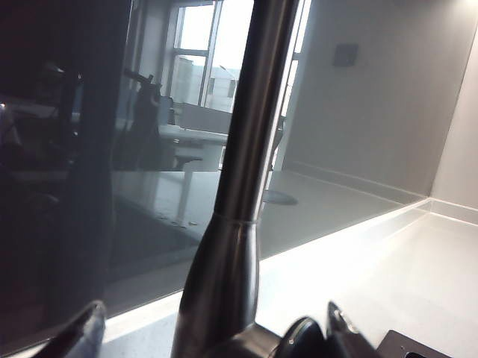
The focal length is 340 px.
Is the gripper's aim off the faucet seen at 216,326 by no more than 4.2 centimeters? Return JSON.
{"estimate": false}

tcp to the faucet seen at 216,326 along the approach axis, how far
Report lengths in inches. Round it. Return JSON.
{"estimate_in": 2}

